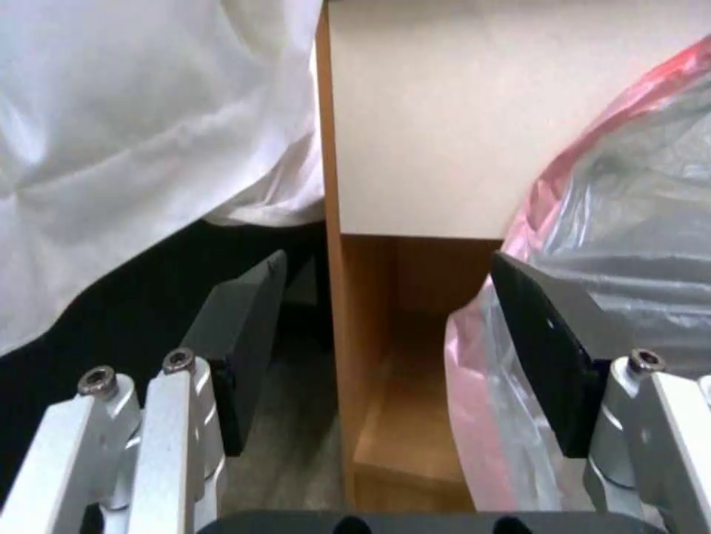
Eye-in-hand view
How far off is the point at (384, 496) from whoever took this picture? Roughly is fine. Reply in plain English.
From the viewpoint of this photo, the point at (384, 496) is 43 centimeters away.
What is the depth separation between the point at (595, 92) and the point at (468, 193), the farther of the two? Roughly is fine. Reply in plain English.
How much farther the point at (468, 193) is than the point at (595, 92) from the camera: 5 centimeters.
depth of the point at (306, 381)
Roughly is fine. Reply in plain English.
In camera coordinates, the point at (306, 381) has a depth of 63 centimeters.
Depth of the point at (427, 110) from the viewer? Roughly is fine. Reply in plain English.
The camera sees the point at (427, 110) at a depth of 28 centimeters.
Distance from camera to the point at (520, 303): does it exceed 5.5 centimeters? Write 1 for yes and 0 for no.
1
Range to the point at (513, 27)? Roughly is fine. Reply in plain English.
The picture puts the point at (513, 27) at a depth of 25 centimeters.
Determine the distance from the point at (595, 92) to the point at (513, 27). Roughly is fine. Reply in plain English.
Measured point to point, the point at (595, 92) and the point at (513, 27) are 7 centimeters apart.
